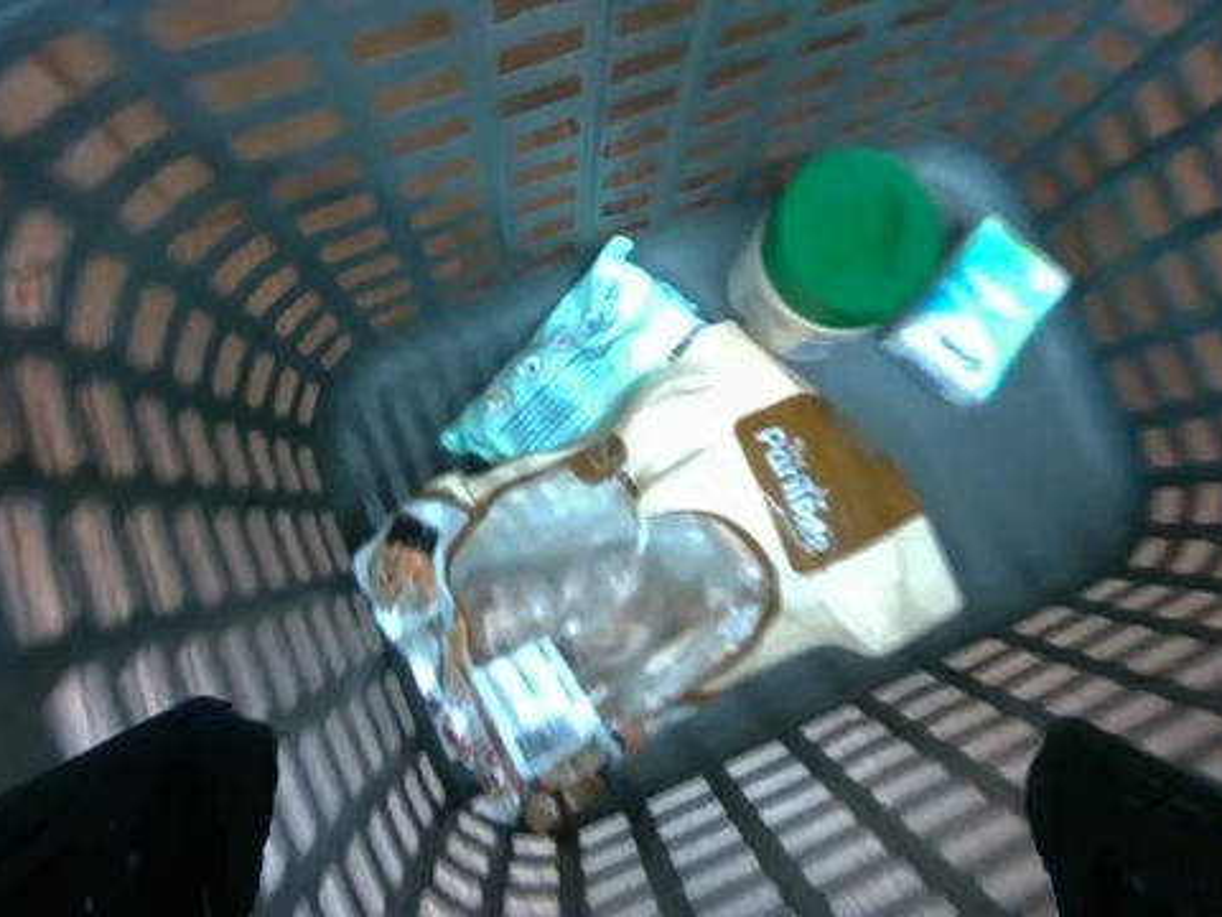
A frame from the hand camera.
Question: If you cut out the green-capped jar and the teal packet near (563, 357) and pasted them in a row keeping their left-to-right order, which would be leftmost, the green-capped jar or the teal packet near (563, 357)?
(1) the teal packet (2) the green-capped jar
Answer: (1)

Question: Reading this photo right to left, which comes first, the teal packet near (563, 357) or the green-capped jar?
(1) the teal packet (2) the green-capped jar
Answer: (2)

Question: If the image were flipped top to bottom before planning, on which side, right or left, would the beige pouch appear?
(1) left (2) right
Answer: (2)

